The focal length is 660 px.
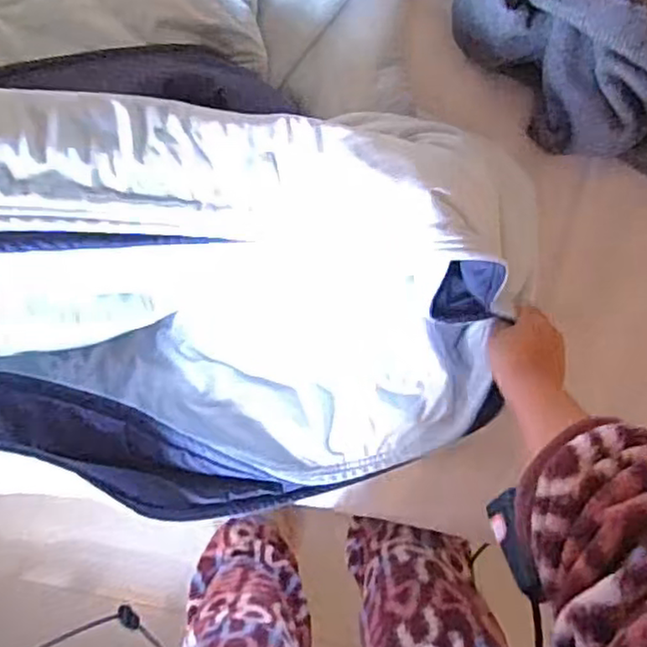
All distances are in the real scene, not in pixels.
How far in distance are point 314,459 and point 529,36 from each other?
0.476m

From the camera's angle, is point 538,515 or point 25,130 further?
point 25,130

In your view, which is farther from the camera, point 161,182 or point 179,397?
point 179,397

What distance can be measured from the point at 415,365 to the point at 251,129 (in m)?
0.290

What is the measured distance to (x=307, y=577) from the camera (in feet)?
4.153

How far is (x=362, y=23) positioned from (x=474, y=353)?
1.131 ft

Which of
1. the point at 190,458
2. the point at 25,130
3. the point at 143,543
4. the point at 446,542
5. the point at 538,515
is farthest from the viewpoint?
the point at 143,543

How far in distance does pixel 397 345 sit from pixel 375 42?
0.993 feet

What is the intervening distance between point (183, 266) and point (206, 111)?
21.5 centimetres

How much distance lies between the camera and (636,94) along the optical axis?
0.571 metres

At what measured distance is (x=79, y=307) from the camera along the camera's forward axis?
1.932ft

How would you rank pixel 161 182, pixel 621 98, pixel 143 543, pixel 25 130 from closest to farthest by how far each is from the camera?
1. pixel 25 130
2. pixel 161 182
3. pixel 621 98
4. pixel 143 543

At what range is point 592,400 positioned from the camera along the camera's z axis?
72.0 centimetres

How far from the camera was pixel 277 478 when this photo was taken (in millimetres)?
693

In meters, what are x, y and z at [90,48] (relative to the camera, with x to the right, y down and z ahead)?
(-0.197, -0.239, 0.587)

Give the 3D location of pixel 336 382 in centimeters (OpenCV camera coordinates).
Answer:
(1.7, 5.9, 70.1)

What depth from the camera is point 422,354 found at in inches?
26.44

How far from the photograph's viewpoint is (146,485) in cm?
65.5

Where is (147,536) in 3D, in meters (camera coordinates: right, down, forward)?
(-0.502, 0.620, 2.118)

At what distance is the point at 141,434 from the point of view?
663mm

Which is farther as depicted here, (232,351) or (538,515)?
(232,351)

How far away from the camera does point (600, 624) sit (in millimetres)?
308

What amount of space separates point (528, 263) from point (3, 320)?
1.569 feet
